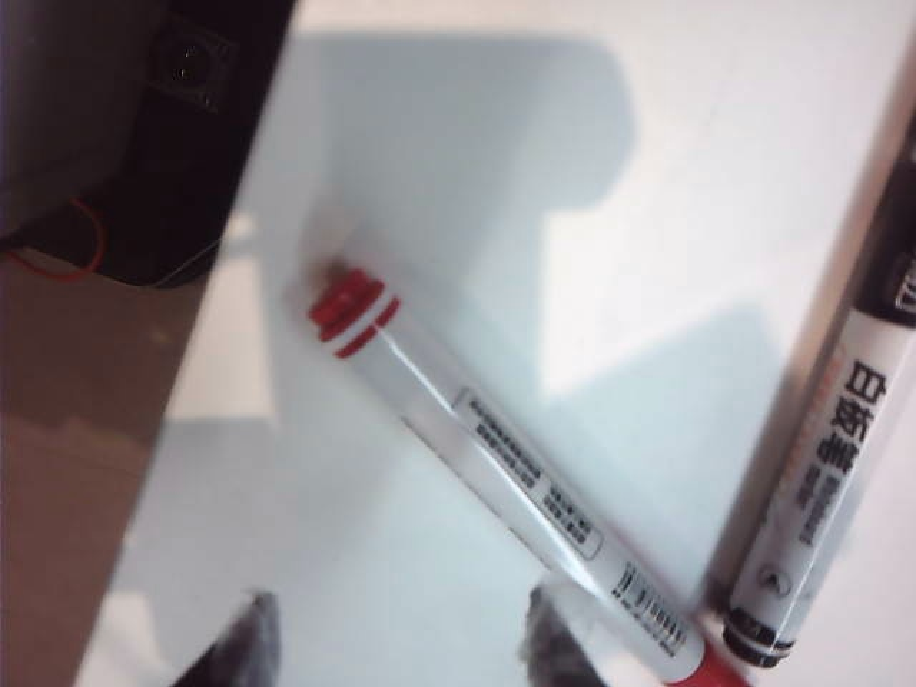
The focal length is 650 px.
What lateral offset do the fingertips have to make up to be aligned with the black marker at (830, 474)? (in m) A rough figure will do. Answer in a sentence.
Compared with the fingertips, the black marker at (830, 474) sits off to the side by 0.08 meters to the right.
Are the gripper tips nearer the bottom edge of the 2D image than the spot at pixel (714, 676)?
No.
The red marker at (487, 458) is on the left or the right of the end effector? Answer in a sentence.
To reach the red marker at (487, 458), the hand has to go right.
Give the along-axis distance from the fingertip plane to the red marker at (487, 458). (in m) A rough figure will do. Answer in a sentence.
Depth-wise, along the approach, the red marker at (487, 458) lies in front of the fingers by 0.03 meters.
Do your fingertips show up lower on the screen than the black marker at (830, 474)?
Yes.
